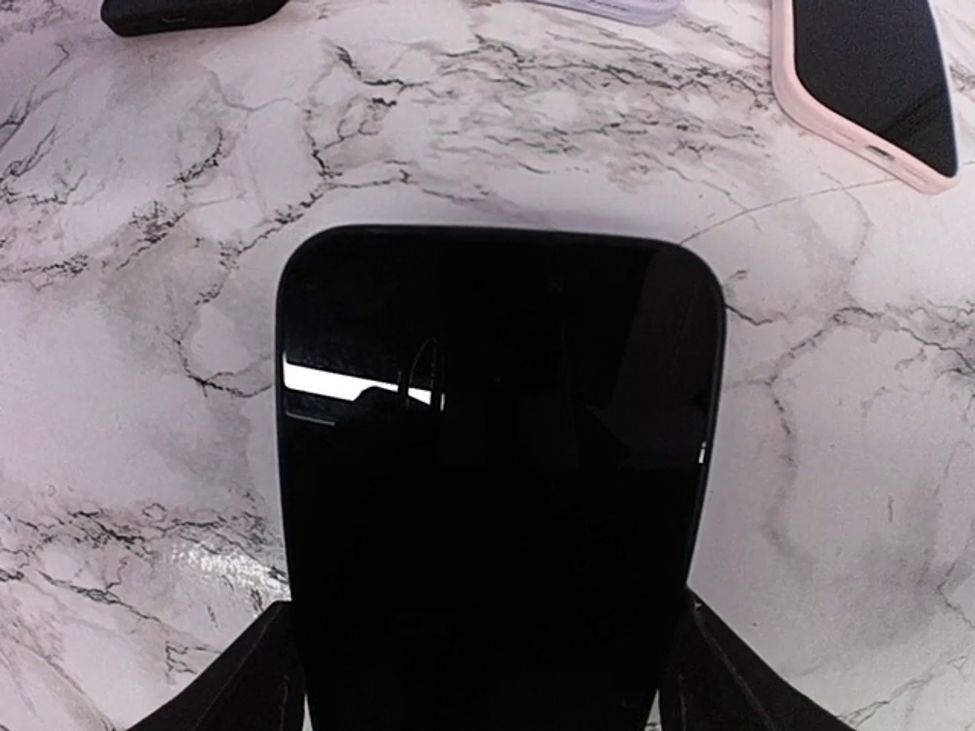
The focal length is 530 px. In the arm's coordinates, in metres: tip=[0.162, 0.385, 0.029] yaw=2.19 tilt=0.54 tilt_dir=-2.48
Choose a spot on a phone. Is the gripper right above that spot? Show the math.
Phone: pixel (858, 64)
Where the gripper would land: (481, 618)
Offset right in the image: about 0.121 m
Offset up in the image: about 0.144 m
Image right, in the arm's axes = (cos(yaw), sin(yaw)) = (cos(2.19), sin(2.19)) = (-0.580, 0.814)
Image up, in the arm's axes = (-sin(yaw), cos(yaw)) = (-0.814, -0.580)
Move = offset right * image right + offset up * image up = 0.121 * (-0.580, 0.814) + 0.144 * (-0.814, -0.580) = (-0.187, 0.015) m
New position = tip + move = (0.162, 0.385) + (-0.187, 0.015) = (-0.025, 0.400) m
Distance to move = sqrt((-0.187)^2 + 0.015^2) = 0.188 m
Lined up (within 0.02 m)? 0.188 >= 0.02, so no
